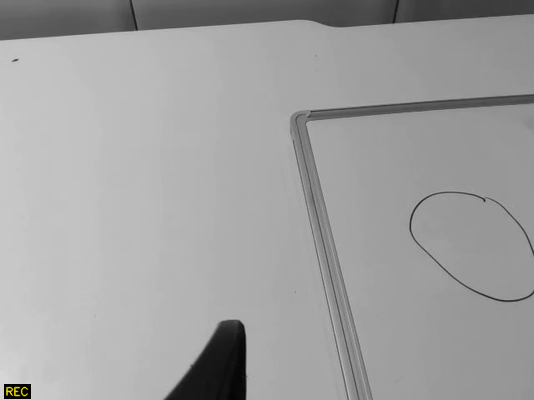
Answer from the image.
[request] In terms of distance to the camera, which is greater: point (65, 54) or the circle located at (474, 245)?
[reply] Point (65, 54).
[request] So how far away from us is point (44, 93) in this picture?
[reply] Approx. 0.634 m.
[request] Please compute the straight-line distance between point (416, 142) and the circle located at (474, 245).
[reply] Approx. 0.146 m.
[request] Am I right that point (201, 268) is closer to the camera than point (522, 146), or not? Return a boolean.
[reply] True
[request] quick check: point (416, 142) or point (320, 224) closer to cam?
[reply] Point (320, 224).
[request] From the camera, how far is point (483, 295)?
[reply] Approx. 0.433 m.
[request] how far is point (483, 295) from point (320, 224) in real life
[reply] Approx. 0.153 m.
